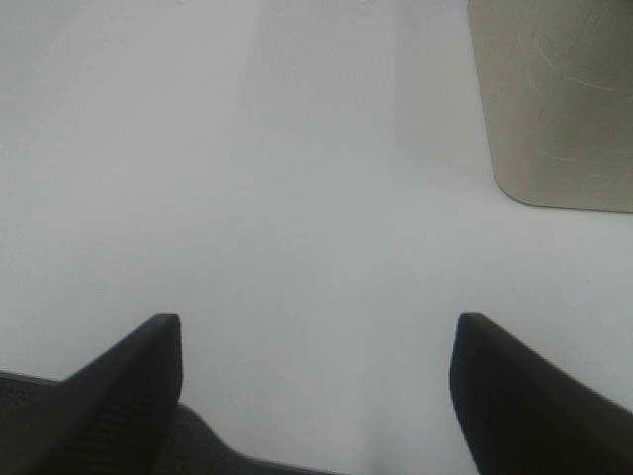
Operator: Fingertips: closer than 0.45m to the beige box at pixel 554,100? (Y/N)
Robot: Y
